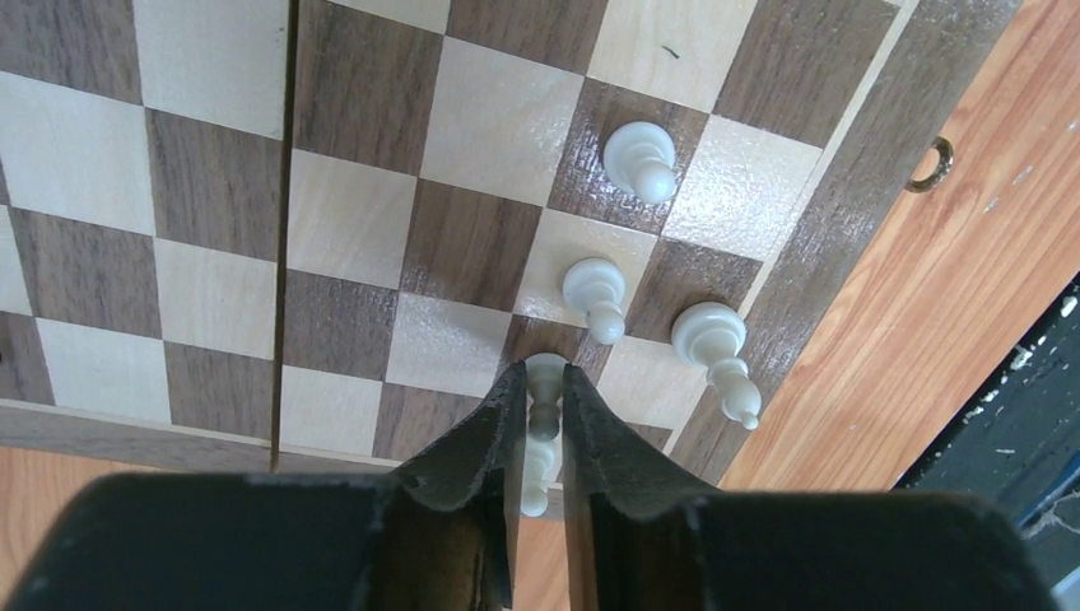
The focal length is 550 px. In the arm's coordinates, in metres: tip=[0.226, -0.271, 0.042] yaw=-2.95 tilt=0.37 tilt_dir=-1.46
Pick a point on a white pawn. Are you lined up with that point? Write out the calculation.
White pawn: pixel (639, 149)
Where the gripper would land: (544, 360)
Gap right in the image ≈ 0.019 m
Gap up in the image ≈ 0.061 m
Image right, in the arm's axes = (cos(yaw), sin(yaw)) = (cos(-2.95), sin(-2.95)) = (-0.982, -0.190)
Image up, in the arm's axes = (-sin(yaw), cos(yaw)) = (0.190, -0.982)
Move = gap right * image right + gap up * image up = 0.019 * (-0.982, -0.190) + 0.061 * (0.190, -0.982) = (-0.007, -0.064) m
New position = tip + move = (0.226, -0.271) + (-0.007, -0.064) = (0.219, -0.335) m
Distance to move = sqrt((-0.007)^2 + (-0.064)^2) = 0.064 m
Lined up (within 0.02 m)? 0.064 >= 0.02, so no
